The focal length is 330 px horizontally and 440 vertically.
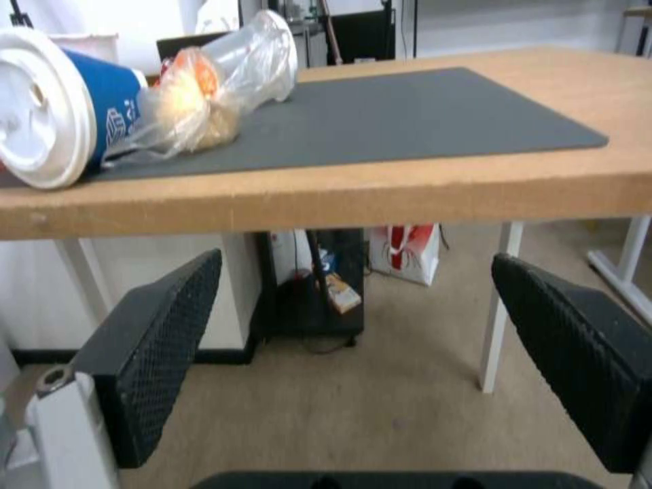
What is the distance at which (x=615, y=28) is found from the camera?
7.894ft

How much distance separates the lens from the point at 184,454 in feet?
3.030

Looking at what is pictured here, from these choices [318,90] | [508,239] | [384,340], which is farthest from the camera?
[384,340]

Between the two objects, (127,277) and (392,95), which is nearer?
(392,95)

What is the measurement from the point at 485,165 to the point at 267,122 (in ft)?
0.742

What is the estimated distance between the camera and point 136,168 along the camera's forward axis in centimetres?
26.8

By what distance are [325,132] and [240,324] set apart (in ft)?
2.983

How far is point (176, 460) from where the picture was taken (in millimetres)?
912

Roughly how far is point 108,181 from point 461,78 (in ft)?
1.337

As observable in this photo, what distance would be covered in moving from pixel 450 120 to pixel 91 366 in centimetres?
27.6

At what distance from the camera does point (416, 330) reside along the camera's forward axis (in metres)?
1.205

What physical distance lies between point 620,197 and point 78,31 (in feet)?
3.480

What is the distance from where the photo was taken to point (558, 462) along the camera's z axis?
2.639 feet

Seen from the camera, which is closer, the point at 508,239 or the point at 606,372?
the point at 606,372

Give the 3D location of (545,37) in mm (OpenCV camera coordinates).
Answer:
(1656, -1207, 2465)

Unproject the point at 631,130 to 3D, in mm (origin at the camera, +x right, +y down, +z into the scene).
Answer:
(209, -62, 224)

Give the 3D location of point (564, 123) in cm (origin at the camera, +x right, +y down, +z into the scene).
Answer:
(17.7, -7.0, 24.3)

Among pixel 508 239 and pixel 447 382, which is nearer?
pixel 508 239

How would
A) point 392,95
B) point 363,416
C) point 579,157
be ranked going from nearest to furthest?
point 579,157, point 392,95, point 363,416

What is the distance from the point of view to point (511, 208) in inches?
7.31

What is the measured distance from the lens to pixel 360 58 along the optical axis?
2533 millimetres

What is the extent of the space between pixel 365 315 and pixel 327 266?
22.6 cm

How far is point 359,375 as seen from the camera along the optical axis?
3.526ft
